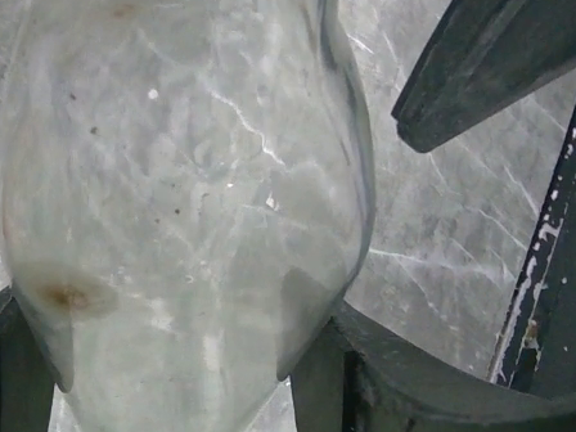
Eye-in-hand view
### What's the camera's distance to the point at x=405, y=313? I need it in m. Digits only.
0.303

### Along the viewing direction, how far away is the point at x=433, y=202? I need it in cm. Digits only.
31.7

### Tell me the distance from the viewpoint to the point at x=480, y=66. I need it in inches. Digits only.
3.4

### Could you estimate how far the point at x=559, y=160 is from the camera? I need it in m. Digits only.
0.337

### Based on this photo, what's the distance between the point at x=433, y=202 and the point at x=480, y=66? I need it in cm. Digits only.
23.7

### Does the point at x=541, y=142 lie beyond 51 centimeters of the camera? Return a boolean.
false

